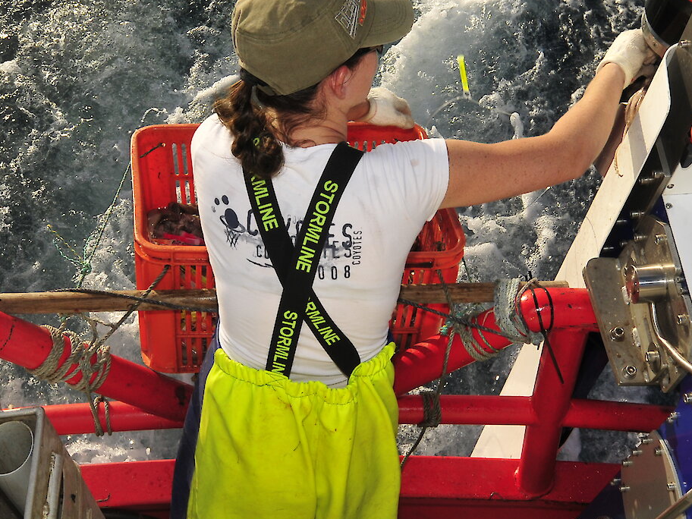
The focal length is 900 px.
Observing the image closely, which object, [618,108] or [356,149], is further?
[618,108]

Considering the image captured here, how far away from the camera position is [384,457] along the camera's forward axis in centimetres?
219

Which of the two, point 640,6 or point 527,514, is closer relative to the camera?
point 527,514

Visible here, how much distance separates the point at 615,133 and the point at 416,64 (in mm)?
3356

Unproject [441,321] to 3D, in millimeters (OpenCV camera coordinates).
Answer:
(305, 198, 2879)

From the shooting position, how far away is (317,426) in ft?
6.88

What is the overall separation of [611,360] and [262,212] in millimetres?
977

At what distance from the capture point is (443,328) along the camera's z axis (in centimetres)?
258

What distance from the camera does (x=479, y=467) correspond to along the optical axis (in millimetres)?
3125

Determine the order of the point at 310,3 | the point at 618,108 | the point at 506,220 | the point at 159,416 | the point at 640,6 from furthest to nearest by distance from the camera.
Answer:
1. the point at 640,6
2. the point at 506,220
3. the point at 159,416
4. the point at 618,108
5. the point at 310,3

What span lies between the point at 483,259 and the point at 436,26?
1753mm

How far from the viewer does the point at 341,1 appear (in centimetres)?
178

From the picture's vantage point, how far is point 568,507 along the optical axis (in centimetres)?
307

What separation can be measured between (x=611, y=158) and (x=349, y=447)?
115 cm

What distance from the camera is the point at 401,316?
289 centimetres

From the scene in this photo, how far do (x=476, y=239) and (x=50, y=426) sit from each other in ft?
11.2

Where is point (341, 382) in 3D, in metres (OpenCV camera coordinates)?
(-0.01, 0.30, 2.17)

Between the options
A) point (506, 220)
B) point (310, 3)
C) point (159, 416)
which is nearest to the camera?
point (310, 3)

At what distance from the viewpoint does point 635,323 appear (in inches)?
88.6

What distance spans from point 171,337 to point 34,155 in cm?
290

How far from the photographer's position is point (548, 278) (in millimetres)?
5029

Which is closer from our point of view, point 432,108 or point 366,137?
point 366,137

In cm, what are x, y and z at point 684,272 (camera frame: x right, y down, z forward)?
(79, 3, 209)
